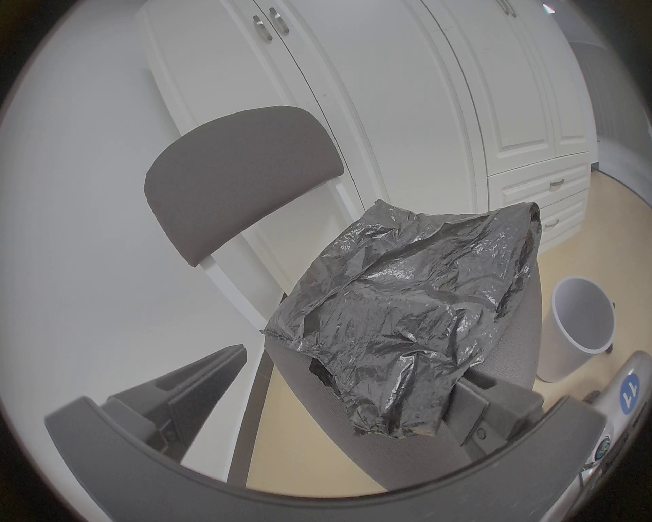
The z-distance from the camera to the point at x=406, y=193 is 44 cm.
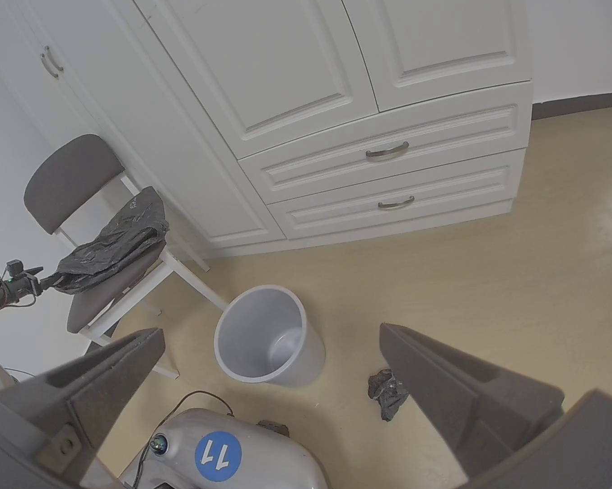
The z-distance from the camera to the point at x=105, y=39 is 31 cm.
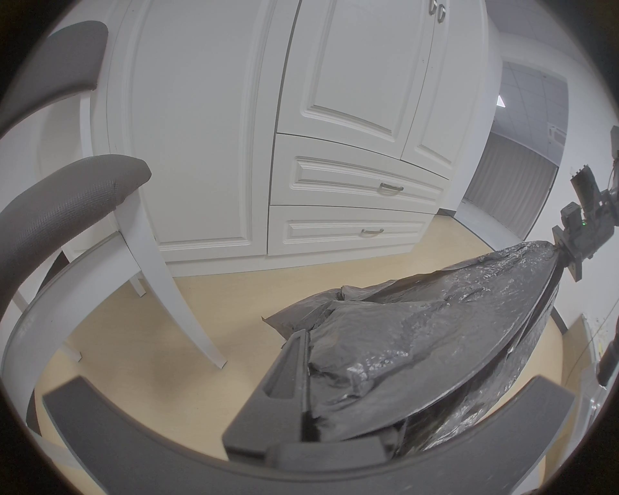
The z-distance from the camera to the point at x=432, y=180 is 56 cm.
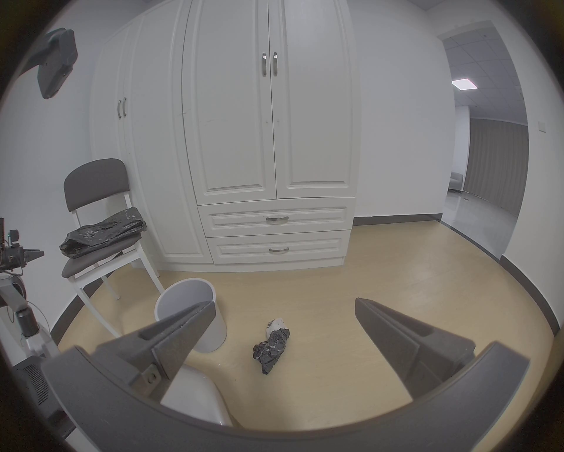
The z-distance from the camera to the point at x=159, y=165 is 59 cm.
